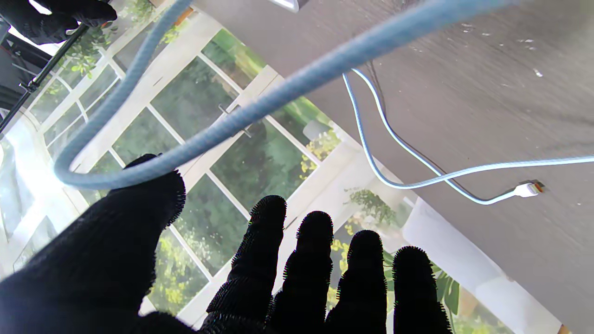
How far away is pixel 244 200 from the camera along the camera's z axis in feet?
2.020

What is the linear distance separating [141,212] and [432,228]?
0.520 metres

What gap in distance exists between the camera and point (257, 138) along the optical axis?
0.618 meters

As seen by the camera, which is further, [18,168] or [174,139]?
[18,168]

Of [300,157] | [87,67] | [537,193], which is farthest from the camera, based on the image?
[87,67]

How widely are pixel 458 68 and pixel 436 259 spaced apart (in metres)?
0.412

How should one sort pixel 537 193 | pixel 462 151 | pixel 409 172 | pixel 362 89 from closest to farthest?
pixel 537 193, pixel 462 151, pixel 362 89, pixel 409 172

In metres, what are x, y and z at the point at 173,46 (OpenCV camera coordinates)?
(-0.338, -0.381, 0.732)

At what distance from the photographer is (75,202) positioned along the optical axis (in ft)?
2.550

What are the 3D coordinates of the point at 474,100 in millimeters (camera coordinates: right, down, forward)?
(127, -53, 174)

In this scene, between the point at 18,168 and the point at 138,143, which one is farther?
the point at 18,168

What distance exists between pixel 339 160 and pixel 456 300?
1.108ft

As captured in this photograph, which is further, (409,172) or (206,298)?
(206,298)

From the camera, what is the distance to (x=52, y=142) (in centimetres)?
85.8

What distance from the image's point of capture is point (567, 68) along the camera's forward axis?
4.43 inches

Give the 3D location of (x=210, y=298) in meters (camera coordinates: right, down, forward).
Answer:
(-0.196, 0.298, 0.625)

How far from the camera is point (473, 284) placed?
1.467 ft

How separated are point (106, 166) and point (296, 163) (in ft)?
1.964

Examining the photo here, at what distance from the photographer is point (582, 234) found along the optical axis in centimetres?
18.8

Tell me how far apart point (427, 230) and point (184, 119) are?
0.647m

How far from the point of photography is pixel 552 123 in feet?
0.458

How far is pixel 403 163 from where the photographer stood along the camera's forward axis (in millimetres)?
389

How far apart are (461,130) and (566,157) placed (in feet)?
0.235
